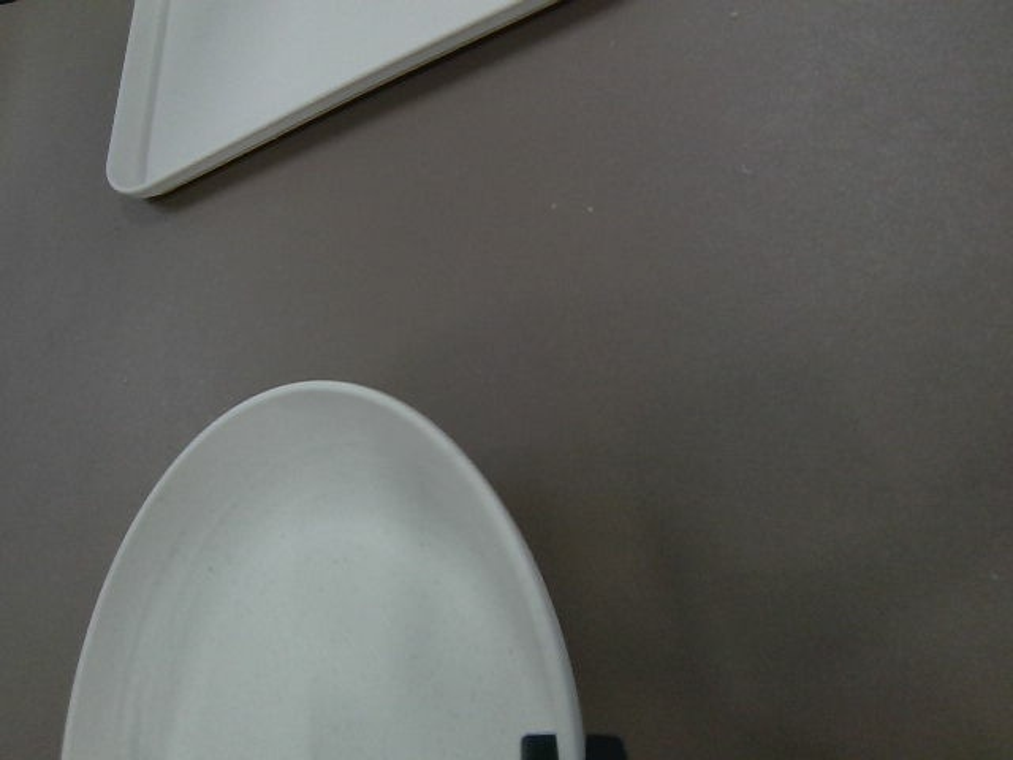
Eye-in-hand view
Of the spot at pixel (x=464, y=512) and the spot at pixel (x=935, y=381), the spot at pixel (x=935, y=381) is lower.
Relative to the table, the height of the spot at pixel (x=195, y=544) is 2.4 centimeters.
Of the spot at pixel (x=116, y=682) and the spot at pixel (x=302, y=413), the spot at pixel (x=302, y=413) is higher.
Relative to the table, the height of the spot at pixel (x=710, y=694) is 0.0 centimeters.
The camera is 20.5 centimeters above the table.
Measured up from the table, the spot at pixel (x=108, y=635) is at 2.5 centimeters.
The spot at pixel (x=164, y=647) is 1.6 centimeters above the table.
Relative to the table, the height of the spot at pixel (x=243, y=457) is 3.6 centimeters.
